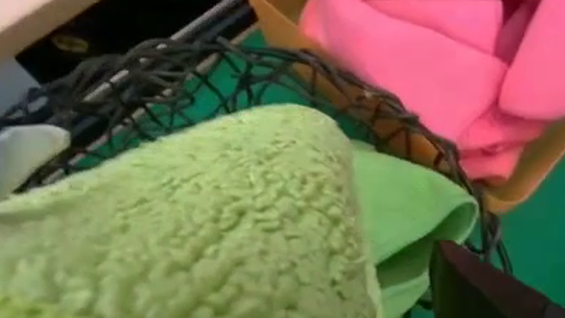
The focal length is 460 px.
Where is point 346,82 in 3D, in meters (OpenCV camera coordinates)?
(0.036, -0.042, 0.256)

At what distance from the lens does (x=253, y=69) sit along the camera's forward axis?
11.53 inches

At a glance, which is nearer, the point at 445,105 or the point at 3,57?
the point at 445,105

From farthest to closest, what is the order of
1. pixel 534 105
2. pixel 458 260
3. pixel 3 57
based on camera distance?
pixel 3 57 > pixel 534 105 > pixel 458 260

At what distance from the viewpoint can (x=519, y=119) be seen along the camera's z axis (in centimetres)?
31.5

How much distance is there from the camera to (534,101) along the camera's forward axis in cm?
29.0

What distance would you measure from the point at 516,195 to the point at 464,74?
0.090m

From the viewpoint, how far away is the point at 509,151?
317mm

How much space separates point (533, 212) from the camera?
13.14 inches

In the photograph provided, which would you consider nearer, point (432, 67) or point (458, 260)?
point (458, 260)

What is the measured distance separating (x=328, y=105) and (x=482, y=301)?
8.36 inches

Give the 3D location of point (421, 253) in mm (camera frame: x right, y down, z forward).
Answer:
(56, 38, 177)

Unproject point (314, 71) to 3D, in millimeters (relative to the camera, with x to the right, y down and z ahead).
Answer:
(19, -49, 262)

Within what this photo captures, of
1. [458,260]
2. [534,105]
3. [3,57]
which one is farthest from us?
[3,57]

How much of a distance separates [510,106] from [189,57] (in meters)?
0.208

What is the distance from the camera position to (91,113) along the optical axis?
279 mm

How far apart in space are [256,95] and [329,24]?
6.4 centimetres

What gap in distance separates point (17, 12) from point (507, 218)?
16.95 inches

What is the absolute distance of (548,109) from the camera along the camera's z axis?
29.1cm

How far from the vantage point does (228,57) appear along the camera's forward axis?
0.281m

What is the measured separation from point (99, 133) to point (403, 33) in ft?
0.664

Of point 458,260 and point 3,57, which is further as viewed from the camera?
point 3,57

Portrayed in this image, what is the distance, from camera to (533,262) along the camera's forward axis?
0.318 meters
